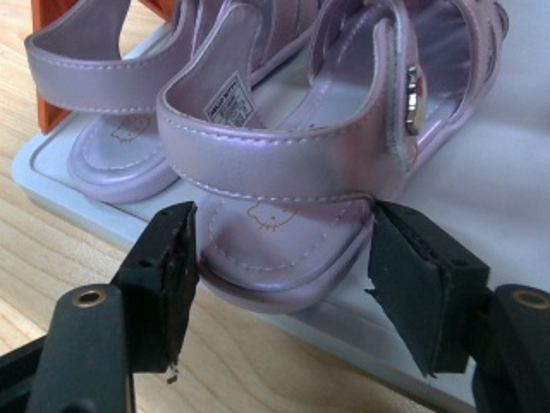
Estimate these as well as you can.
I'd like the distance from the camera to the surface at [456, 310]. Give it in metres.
0.070 metres
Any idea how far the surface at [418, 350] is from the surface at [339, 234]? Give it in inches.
1.4 inches
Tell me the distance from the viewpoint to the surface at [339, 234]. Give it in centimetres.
10.3 centimetres
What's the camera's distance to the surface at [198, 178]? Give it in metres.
0.092 metres
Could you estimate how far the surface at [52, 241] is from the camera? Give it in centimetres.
15.4 centimetres
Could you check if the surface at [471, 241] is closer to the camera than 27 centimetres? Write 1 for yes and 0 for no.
1
